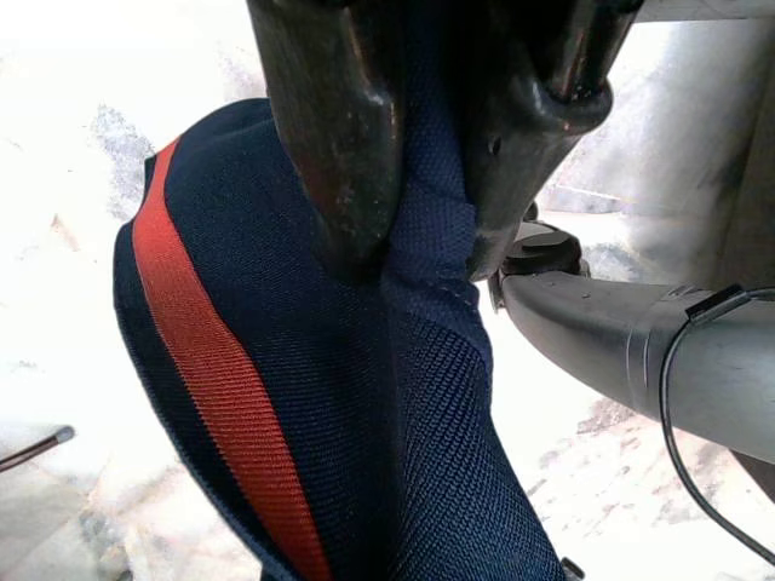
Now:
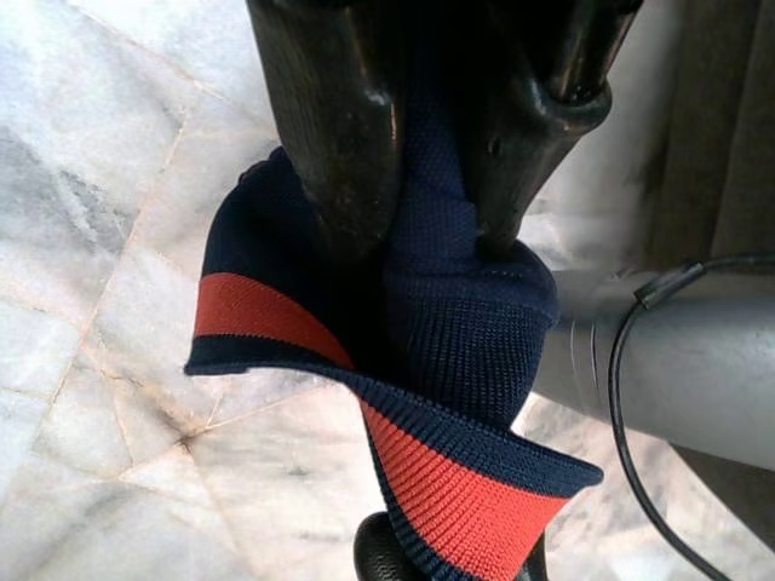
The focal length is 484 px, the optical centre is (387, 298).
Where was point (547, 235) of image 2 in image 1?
[616, 234]
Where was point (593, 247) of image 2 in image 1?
[662, 248]
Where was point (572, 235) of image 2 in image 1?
[640, 235]
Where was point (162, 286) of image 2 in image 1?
hidden
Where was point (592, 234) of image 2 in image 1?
[662, 235]
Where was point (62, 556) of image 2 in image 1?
[159, 495]
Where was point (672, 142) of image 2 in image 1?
[754, 145]
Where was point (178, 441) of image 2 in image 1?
hidden
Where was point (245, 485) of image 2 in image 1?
hidden
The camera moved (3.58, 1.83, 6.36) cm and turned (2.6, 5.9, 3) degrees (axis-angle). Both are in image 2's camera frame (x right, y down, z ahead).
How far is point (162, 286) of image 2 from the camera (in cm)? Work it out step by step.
Match in image 1: hidden, so can't triangulate
Depth by eye: about 75.7 cm
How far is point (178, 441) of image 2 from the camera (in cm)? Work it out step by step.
Match in image 1: hidden, so can't triangulate
Depth by eye: about 84.4 cm
